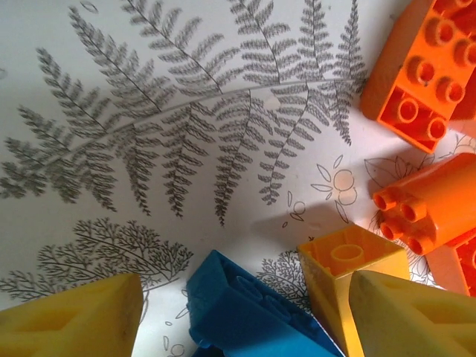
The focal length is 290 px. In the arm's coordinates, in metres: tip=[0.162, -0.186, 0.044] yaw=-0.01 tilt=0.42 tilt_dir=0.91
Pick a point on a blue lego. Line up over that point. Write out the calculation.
Blue lego: at (240, 317)
Where the gripper would land: (233, 263)
Offset right in the picture ~ -0.002 m
Offset up in the picture ~ -0.013 m
Picture right, in the arm's axes = (cos(yaw), sin(yaw)) = (cos(-0.01), sin(-0.01)) = (1.000, -0.010)
Picture up, in the arm's axes = (-sin(yaw), cos(yaw)) = (0.010, 1.000)
Move = offset right * picture right + offset up * picture up = -0.002 * (1.000, -0.010) + (-0.013) * (0.010, 1.000) = (-0.002, -0.013) m
Target = tip + move = (0.162, -0.186) + (-0.002, -0.013) = (0.160, -0.199) m
Distance to move = sqrt((-0.002)**2 + (-0.013)**2) = 0.013 m
Lined up to begin with (within 0.02 m)? 0.013 < 0.02, so yes
